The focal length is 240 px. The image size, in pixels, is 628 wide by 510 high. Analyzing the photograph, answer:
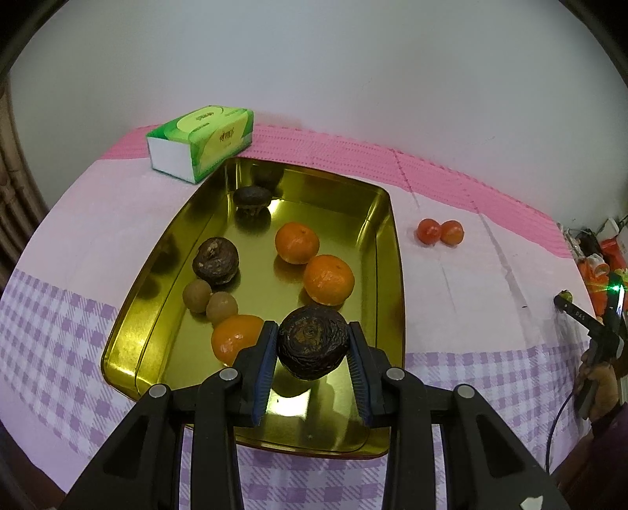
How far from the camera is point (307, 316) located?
0.114 metres

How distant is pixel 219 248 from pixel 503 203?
0.576 meters

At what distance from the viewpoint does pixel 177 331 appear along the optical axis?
159 mm

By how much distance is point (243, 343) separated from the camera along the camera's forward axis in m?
0.138

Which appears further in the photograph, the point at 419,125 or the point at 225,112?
the point at 419,125

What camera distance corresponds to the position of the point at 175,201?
24.1 centimetres

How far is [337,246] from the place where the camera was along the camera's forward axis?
0.238m

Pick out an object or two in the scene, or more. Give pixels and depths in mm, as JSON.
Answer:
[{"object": "gold metal tray", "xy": [387, 251], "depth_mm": 205}, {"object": "dark wrinkled fruit", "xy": [313, 341], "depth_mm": 105}, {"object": "green tissue box", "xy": [200, 141], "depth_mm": 231}]

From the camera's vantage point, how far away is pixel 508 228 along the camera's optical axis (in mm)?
359

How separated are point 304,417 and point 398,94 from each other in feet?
1.569

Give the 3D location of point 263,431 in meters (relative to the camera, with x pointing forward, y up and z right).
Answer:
(0.131, -0.108, -0.032)

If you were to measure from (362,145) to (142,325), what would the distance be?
1.405ft

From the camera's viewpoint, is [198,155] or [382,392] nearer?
[382,392]

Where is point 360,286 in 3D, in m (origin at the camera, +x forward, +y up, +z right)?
(0.214, -0.018, 0.043)

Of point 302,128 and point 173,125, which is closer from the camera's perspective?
point 173,125

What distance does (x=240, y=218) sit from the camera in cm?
23.8

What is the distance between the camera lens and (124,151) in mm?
298

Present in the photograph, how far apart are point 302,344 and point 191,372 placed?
9.8cm
